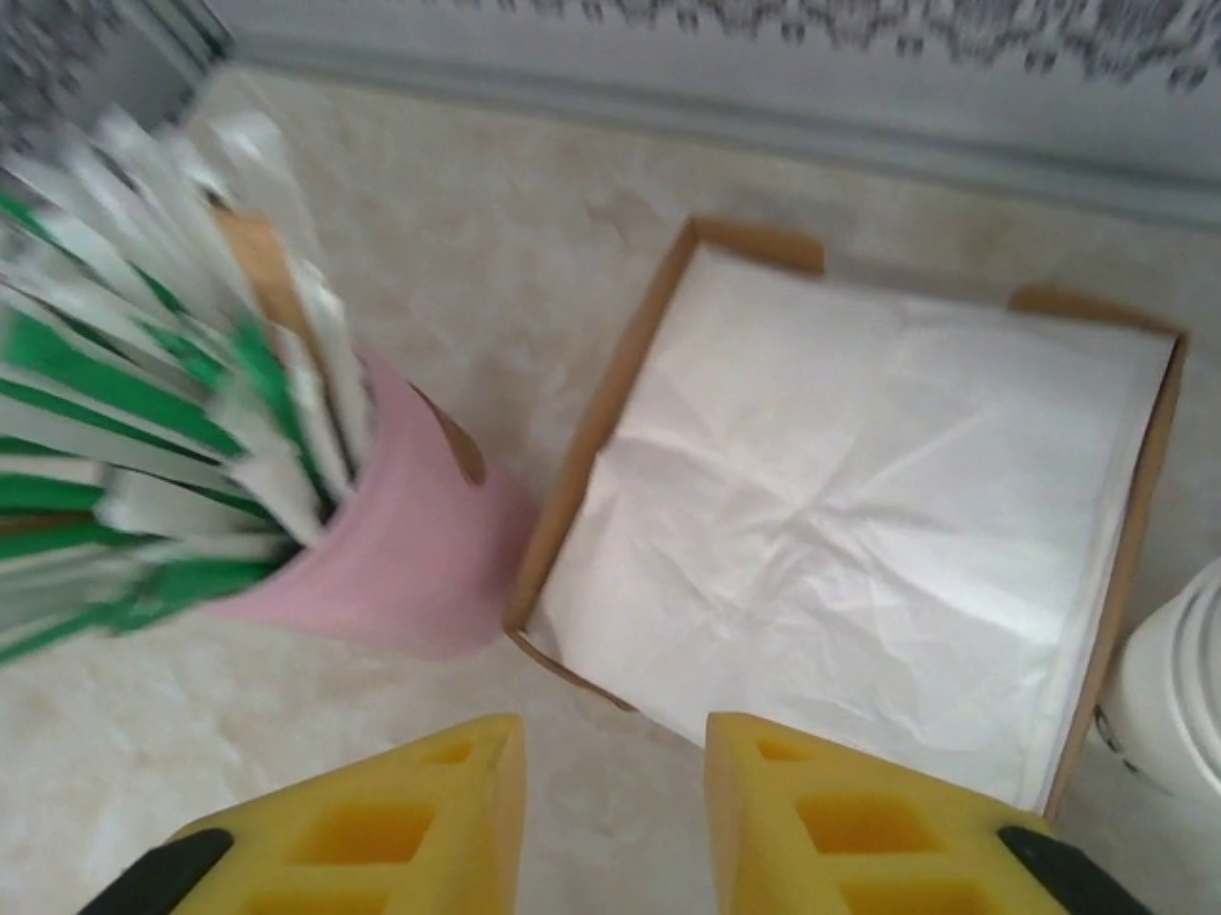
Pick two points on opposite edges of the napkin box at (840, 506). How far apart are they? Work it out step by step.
Actual size: about 21.6 cm
Endpoints: (574, 437), (1130, 582)
Apparent size = sqrt((1130 - 574)^2 + (582 - 437)^2) = 575 px
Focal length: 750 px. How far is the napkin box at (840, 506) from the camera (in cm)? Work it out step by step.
Depth = focal length * actual size / apparent size = 750 * 21.6 / 575 = 28.2 cm
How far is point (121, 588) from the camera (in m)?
0.164
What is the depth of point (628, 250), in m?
0.418
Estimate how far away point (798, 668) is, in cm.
27.1
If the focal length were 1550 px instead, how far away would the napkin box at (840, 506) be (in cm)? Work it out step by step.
Depth = focal length * actual size / apparent size = 1550 * 21.6 / 575 = 58.2 cm
